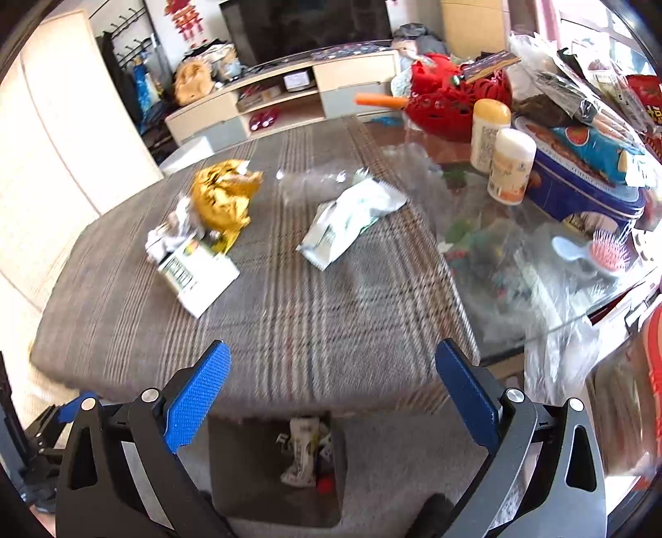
Were the crumpled gold wrapper seen at (223, 198) swapped with the orange carrot seen at (379, 100), would the crumpled gold wrapper seen at (223, 198) move toward the left side of the frame?
no

Suppose the gripper picks items starting from the bottom of the frame and working up. Which of the pale flat pouch seen at (352, 219) or the orange carrot seen at (379, 100) does it pick second?
the orange carrot

Does the red basket seen at (450, 108) come after or before the image centre in a right-to-left scan?
before

If the image is turned a quarter turn counterclockwise, does the crumpled gold wrapper seen at (223, 198) end up lower or higher than the orange carrot seen at (379, 100)?
lower

